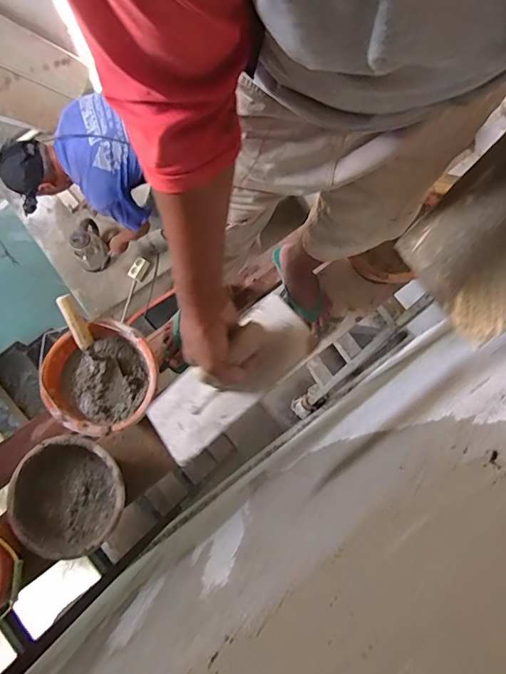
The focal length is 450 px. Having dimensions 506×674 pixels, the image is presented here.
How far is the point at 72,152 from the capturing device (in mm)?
1523

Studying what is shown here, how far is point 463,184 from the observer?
2.164 feet

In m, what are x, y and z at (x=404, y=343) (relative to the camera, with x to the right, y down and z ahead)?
(0.794, 0.035, 2.380)

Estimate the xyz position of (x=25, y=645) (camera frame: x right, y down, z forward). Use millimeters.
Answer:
(-530, 720, 1058)

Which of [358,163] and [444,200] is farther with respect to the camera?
[444,200]

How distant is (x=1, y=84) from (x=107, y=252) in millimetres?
834

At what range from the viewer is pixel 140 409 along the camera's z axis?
989mm

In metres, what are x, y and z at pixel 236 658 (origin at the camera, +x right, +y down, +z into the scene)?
(-0.013, 0.259, 0.366)

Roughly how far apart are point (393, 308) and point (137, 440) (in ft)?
3.184

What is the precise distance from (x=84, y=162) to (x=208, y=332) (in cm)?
125.7

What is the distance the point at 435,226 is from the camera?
67.6 centimetres

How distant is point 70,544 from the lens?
0.995m

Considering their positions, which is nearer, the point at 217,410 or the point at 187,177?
the point at 187,177

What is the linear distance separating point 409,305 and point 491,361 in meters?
0.901

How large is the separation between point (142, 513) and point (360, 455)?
1253mm

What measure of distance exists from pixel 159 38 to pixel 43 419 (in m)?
1.047

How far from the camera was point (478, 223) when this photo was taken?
2.039 ft

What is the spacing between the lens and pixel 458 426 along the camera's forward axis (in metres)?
0.501

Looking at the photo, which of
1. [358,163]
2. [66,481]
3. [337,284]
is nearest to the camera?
[358,163]

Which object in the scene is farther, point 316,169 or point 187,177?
point 316,169

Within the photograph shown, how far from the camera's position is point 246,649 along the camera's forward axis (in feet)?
1.206

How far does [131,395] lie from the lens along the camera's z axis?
1056 mm

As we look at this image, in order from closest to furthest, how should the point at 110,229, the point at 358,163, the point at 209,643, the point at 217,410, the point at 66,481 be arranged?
the point at 209,643, the point at 358,163, the point at 217,410, the point at 66,481, the point at 110,229
